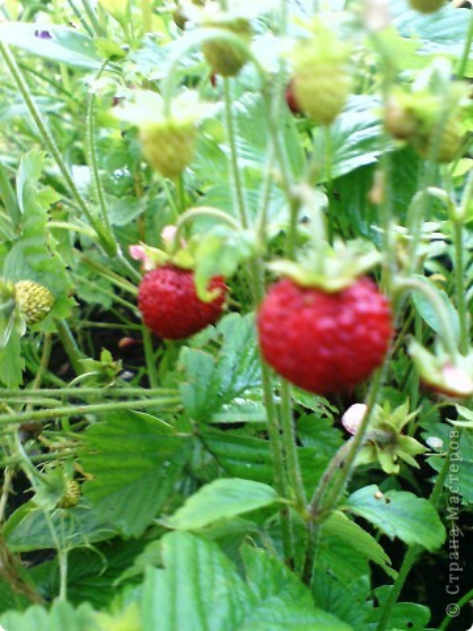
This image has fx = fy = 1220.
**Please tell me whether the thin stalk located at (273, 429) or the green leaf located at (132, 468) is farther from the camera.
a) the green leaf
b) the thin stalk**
a

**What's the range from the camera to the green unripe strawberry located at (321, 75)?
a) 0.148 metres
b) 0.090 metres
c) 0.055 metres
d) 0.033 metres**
a

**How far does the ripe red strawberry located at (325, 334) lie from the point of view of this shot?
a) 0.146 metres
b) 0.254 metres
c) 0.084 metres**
a

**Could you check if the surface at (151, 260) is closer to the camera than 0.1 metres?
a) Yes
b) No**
b

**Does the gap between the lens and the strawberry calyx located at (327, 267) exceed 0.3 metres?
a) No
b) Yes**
a

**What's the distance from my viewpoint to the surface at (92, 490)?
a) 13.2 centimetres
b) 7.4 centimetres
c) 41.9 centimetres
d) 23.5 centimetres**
d

